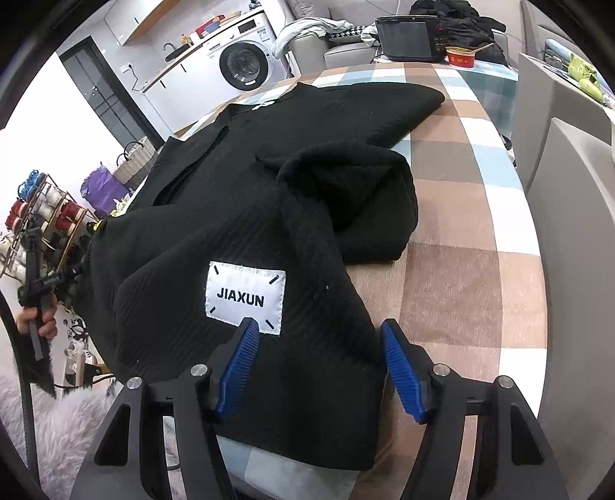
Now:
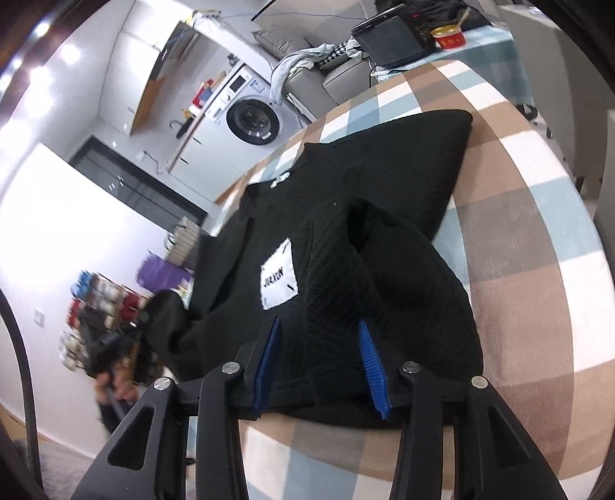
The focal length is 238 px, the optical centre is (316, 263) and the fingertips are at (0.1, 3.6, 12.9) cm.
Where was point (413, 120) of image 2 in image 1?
[398, 85]
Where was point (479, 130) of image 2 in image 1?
[446, 108]
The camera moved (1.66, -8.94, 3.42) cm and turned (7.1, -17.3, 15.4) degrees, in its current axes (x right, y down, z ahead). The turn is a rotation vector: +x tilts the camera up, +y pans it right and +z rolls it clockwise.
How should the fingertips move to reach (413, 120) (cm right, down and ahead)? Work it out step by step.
In image 1: (398, 85)
Lens distortion: too large to triangulate
Estimated depth ≈ 21.3 cm
Right of the camera ≈ 10.7 cm
Down from the camera ≈ -16.0 cm
Offset = (right, down, depth) - fingertips = (10.7, -16.0, 21.3) - (0.1, 3.6, 12.9) = (10.6, -19.6, 8.4) cm
Is that point where the fingertips would close? no
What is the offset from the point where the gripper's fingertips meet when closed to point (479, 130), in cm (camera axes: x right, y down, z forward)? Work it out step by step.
In image 1: (446, 108)
Lens distortion: too large to triangulate
Estimated depth ≈ 16.2 cm
Right of the camera ≈ 15.7 cm
Down from the camera ≈ -12.9 cm
Offset = (right, down, depth) - fingertips = (15.7, -12.9, 16.2) - (0.1, 3.6, 12.9) = (15.6, -16.5, 3.3) cm
Is that point where the fingertips would close? no
